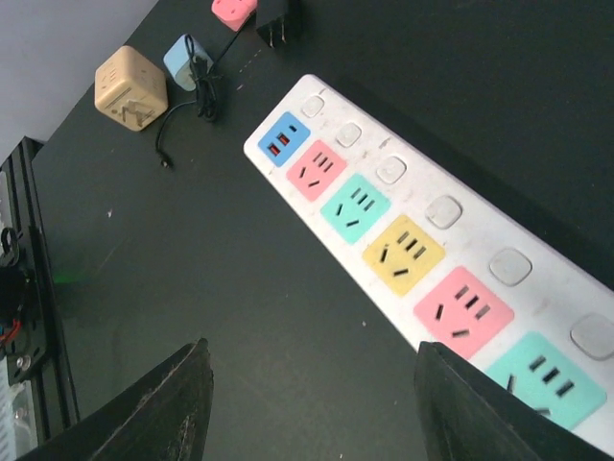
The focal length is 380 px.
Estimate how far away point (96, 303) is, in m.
0.377
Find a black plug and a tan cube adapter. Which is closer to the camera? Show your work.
Black plug: at (278, 16), depth ≈ 32.8 cm
Tan cube adapter: at (129, 84), depth ≈ 37.9 cm
Compare the depths: 32.8 < 37.9
Answer: black plug
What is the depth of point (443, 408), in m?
0.082
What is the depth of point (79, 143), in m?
0.510
